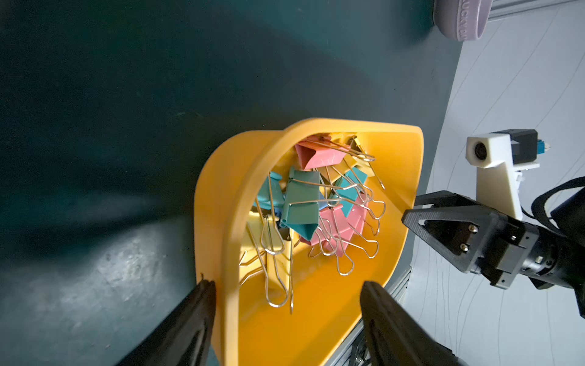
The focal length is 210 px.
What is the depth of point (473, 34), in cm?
29.9
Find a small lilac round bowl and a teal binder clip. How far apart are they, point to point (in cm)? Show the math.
Small lilac round bowl: at (460, 17), depth: about 28.9 cm
Teal binder clip: at (299, 217), depth: about 15.3 cm
Difference across the image: about 33.6 cm
Depth difference = 28.9 - 15.3 = 13.6 cm
Straight-line distance = sqrt(difference across the image^2 + depth difference^2) = sqrt(33.6^2 + 13.6^2) = 36.2 cm
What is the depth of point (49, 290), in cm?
8.8
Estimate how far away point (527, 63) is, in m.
0.470
